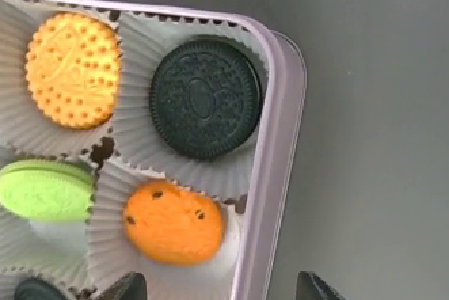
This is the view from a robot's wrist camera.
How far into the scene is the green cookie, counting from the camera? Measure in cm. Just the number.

22.0

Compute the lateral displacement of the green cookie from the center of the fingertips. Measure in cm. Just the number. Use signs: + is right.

-7.4

